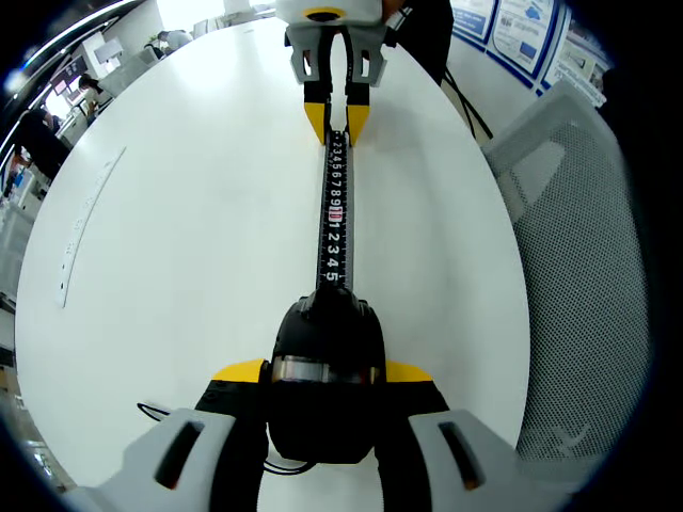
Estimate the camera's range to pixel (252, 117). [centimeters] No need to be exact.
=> ~24 cm
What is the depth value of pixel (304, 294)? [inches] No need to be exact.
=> ~6 in
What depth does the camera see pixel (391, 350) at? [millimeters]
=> ~145 mm
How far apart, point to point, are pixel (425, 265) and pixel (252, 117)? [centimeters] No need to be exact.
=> ~27 cm
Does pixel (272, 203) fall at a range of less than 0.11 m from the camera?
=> No
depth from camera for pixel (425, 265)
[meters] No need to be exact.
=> ~0.17 m
